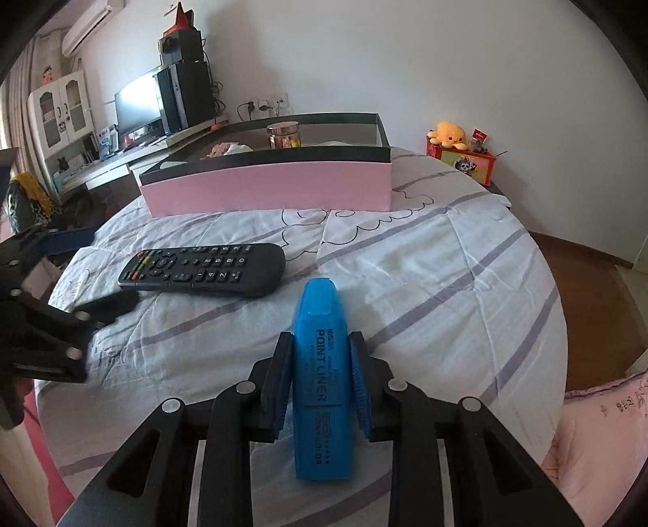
- The round table at (425, 284) or the blue highlighter at (322, 377), which one's closer?
Options: the blue highlighter | the round table
- the blue highlighter
- The orange plush toy at (448, 132) or the spot at pixel (321, 322), which one's closer?
Options: the spot at pixel (321, 322) | the orange plush toy at (448, 132)
- the spot at pixel (321, 322)
- The spot at pixel (511, 195) or the spot at pixel (451, 422), which one's closer?
Options: the spot at pixel (511, 195) | the spot at pixel (451, 422)
- the spot at pixel (451, 422)
- The monitor at (138, 106) or the spot at pixel (510, 252), which one's closer?
Options: the monitor at (138, 106) | the spot at pixel (510, 252)
- the spot at pixel (510, 252)
- The spot at pixel (193, 298) or the spot at pixel (280, 362), which one's closer?
Options: the spot at pixel (280, 362) | the spot at pixel (193, 298)
- the spot at pixel (280, 362)
- How far into the scene is the spot at pixel (165, 284), counting from the camera?
Options: 14.8 cm | 29.1 cm
- 14.8 cm
- The blue highlighter at (322, 377) from the orange plush toy at (448, 132), distance?
Options: 204.1 cm | 356.7 cm | 116.8 cm
- 116.8 cm
